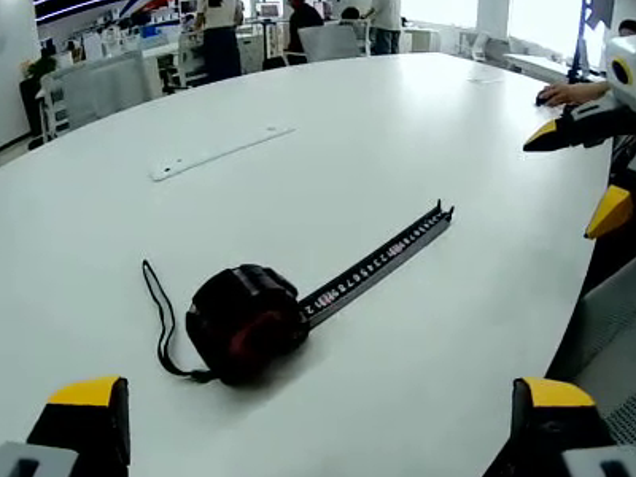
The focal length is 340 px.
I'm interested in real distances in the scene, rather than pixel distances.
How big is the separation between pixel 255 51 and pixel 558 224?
3559mm

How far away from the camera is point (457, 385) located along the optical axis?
23.8 centimetres

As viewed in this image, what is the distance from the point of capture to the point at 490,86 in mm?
1076

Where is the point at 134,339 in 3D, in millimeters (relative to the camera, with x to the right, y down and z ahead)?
(-175, 96, 275)

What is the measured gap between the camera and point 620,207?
0.18 metres

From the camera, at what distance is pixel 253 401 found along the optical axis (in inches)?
9.30

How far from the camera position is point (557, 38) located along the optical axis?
132.95 inches

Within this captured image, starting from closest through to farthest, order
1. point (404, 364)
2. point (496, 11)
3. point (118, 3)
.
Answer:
point (404, 364)
point (496, 11)
point (118, 3)

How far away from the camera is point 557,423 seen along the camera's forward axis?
0.215 feet

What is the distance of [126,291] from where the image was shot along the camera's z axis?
322 mm

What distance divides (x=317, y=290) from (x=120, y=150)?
0.58 m

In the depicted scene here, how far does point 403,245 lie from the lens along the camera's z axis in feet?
1.17

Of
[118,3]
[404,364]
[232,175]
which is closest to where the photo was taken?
[404,364]

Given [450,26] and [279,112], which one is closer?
[279,112]

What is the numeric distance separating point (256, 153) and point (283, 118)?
18.5cm

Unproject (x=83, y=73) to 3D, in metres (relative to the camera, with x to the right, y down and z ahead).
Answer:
(-1.149, -0.777, 1.189)

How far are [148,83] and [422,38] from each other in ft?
15.83

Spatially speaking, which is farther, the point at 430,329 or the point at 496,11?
the point at 496,11

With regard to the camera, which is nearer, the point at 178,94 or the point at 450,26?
the point at 178,94

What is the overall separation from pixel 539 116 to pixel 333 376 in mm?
989

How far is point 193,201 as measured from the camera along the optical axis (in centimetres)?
45.4

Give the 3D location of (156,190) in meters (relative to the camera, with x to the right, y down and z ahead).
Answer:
(-0.255, -0.074, 0.485)

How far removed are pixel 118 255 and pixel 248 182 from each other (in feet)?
0.71
